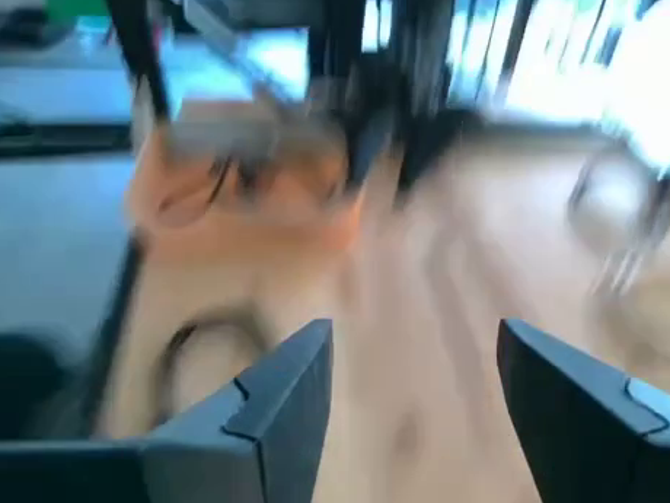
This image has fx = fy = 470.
The camera is separated from the surface at (227, 99) by 27 inches.
Measured from the camera, the surface at (353, 105) is 19 inches away.
The surface at (500, 267) has a depth from the camera of 21 inches.
The surface at (404, 98) lies at roughly 17 inches from the camera.
